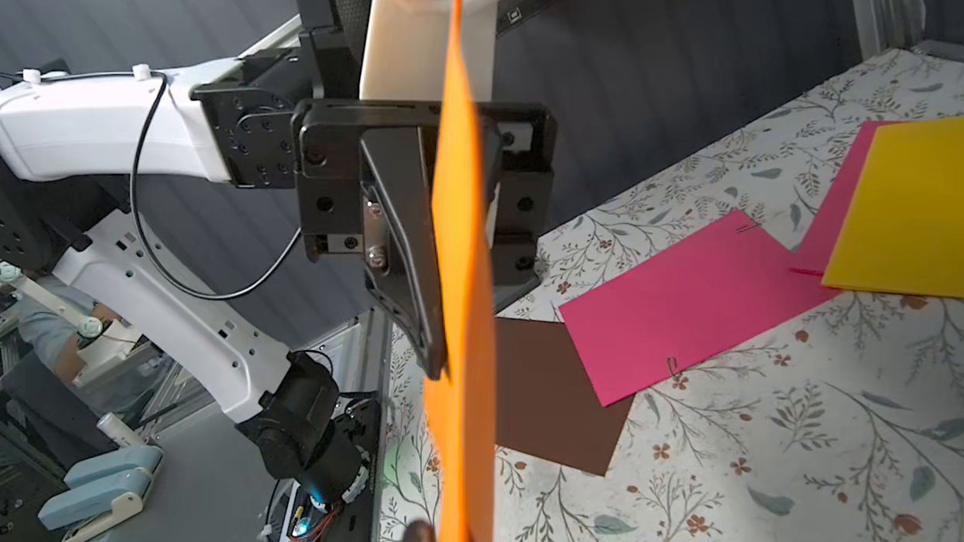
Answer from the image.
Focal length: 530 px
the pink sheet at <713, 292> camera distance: 19.2 in
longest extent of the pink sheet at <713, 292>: 8.2 in
